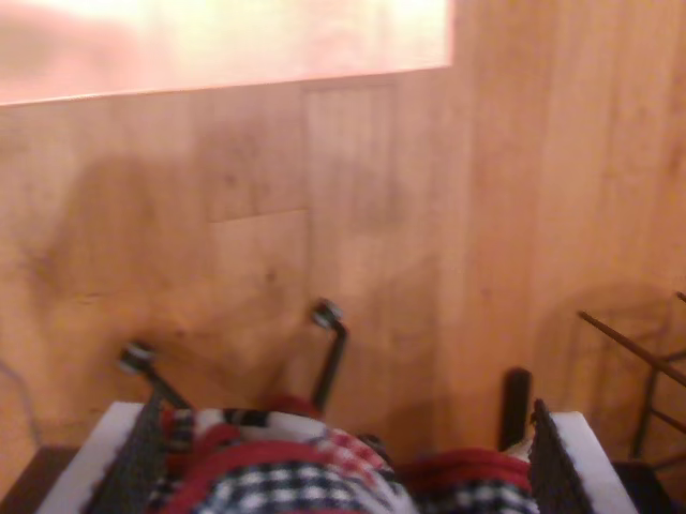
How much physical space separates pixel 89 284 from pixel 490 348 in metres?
0.273

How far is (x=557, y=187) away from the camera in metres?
0.431

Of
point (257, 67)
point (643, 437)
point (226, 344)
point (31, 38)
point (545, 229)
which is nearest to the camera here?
point (31, 38)

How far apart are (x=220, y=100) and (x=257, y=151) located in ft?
0.110

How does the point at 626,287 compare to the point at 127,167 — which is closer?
the point at 127,167

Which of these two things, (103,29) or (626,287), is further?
(626,287)

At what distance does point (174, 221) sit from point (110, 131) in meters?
0.056

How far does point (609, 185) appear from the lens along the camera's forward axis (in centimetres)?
44.9

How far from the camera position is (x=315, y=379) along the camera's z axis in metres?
0.411

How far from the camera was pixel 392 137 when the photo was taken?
36.0 centimetres

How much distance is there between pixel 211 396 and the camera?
0.385 metres

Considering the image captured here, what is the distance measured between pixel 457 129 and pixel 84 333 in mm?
232

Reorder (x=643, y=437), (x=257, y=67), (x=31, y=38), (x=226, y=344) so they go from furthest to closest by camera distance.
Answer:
(x=643, y=437)
(x=226, y=344)
(x=257, y=67)
(x=31, y=38)

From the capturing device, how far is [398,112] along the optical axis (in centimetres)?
35.4

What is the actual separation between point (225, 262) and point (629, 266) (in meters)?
0.310

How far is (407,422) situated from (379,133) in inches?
8.42

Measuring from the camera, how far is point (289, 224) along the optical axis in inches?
14.22

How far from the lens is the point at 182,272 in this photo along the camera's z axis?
348 millimetres

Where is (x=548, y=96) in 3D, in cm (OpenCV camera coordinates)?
(11.9, -9.5, 39.5)

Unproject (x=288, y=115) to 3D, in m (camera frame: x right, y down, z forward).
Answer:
(-0.031, -0.070, 0.327)

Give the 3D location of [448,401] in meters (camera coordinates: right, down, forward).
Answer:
(0.070, 0.105, 0.470)

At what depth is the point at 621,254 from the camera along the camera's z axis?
1.588 feet

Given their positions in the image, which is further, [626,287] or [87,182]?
[626,287]
